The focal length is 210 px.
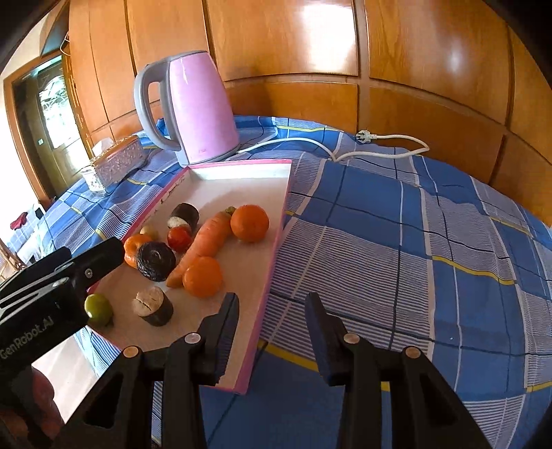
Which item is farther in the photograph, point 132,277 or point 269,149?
point 269,149

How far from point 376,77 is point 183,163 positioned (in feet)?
1.496

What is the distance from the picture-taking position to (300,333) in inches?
6.15

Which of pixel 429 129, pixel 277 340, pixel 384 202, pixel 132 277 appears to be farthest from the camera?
pixel 429 129

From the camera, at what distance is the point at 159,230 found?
10.07 inches

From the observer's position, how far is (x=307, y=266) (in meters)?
0.203

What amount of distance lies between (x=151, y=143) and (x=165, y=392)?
2.651 ft

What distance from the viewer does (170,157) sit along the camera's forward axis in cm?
47.5

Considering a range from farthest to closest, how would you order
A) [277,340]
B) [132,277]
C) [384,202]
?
[384,202] → [132,277] → [277,340]

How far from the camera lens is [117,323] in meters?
0.163

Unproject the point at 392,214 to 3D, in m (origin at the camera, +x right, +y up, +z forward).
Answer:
(0.164, 0.036, 0.253)

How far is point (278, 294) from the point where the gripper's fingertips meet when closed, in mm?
56

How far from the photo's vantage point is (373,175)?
0.998ft

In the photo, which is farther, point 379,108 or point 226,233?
point 379,108

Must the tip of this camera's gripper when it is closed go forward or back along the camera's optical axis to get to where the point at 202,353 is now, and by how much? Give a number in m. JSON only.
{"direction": "back", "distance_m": 0.059}

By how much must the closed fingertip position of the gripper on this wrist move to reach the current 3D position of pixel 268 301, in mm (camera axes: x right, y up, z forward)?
(-4, -16, 50)

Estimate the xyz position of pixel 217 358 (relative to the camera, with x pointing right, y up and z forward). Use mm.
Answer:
(-20, -44, 69)

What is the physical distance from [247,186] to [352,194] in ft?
0.505

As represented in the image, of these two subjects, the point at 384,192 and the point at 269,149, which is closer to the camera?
the point at 384,192

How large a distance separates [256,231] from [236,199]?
100 mm

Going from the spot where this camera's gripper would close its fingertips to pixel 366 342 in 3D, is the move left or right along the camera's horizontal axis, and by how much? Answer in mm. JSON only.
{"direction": "right", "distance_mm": 37}

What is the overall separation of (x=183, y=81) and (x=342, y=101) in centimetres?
33.6

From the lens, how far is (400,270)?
0.191 m

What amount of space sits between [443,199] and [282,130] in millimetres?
387

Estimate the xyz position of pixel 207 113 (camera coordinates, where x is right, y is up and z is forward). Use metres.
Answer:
(-0.117, 0.235, 0.328)

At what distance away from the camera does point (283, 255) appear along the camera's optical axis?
21.5 centimetres

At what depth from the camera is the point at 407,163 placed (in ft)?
1.111
